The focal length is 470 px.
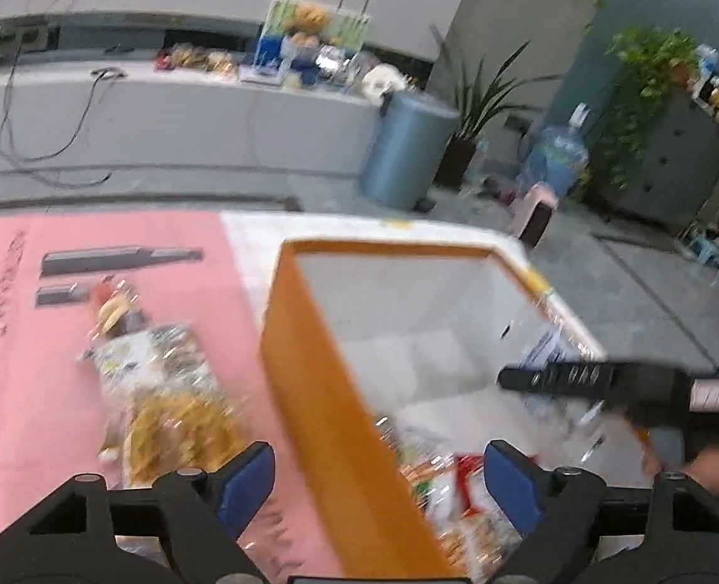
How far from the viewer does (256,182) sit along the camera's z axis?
151.1cm

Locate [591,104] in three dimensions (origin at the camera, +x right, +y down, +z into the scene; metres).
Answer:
(1.237, -1.054, 2.199)

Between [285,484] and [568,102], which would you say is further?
[568,102]

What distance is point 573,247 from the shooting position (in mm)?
1918

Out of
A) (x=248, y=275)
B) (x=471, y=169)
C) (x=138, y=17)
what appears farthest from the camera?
(x=471, y=169)

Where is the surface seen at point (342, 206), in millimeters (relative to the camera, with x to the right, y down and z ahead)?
(-56, -283, 1546)

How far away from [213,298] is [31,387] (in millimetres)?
187

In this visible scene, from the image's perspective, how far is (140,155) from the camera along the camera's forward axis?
1.357 metres

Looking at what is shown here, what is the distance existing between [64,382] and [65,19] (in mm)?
1517

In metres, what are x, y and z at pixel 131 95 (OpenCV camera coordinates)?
(-0.686, -0.607, 1.218)

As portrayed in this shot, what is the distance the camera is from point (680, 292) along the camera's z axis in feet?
6.836

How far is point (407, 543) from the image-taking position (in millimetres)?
194

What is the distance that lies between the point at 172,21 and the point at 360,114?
75.3cm

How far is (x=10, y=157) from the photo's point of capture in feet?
3.742

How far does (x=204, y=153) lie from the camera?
144.7cm

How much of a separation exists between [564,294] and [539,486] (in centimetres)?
160.0

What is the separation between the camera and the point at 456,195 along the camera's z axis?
1919mm

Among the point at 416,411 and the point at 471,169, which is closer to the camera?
the point at 416,411

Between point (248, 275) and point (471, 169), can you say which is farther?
point (471, 169)

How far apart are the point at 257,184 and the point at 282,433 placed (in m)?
1.290

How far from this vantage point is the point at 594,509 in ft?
0.243

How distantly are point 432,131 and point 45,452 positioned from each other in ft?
4.747

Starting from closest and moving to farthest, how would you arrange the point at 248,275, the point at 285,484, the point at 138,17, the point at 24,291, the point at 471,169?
the point at 285,484 → the point at 24,291 → the point at 248,275 → the point at 138,17 → the point at 471,169
